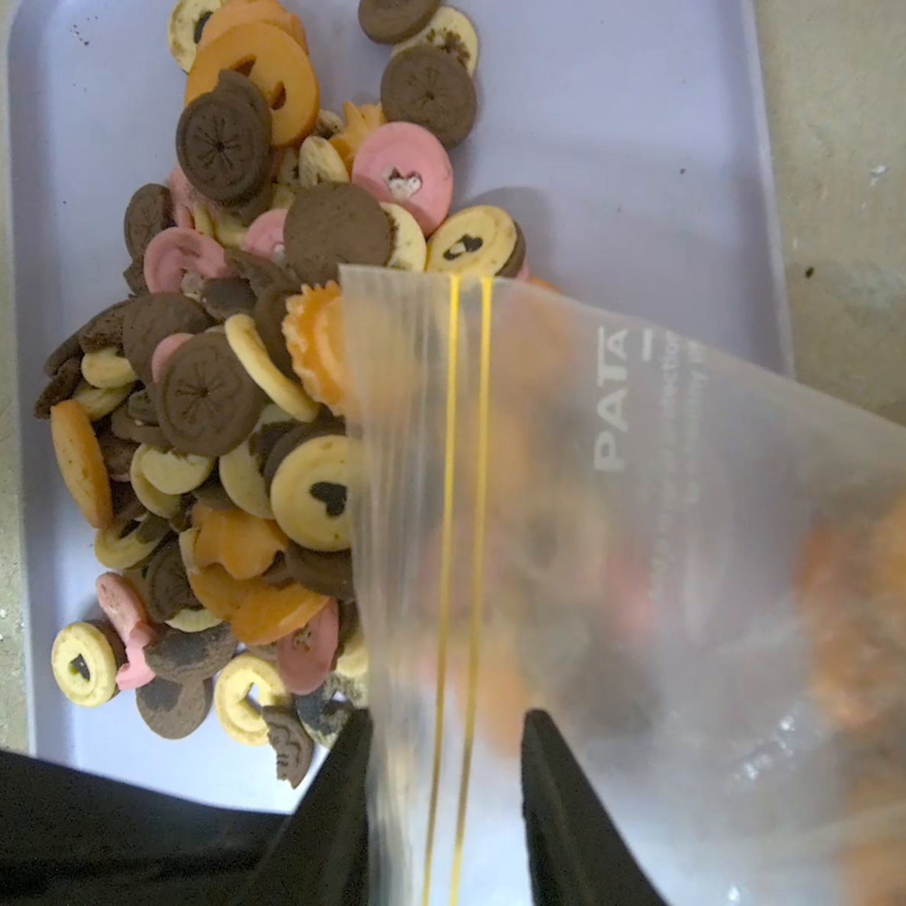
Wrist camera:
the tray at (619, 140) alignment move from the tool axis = Right by 5.2 cm, then up by 9.8 cm
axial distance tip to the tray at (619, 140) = 12.0 cm
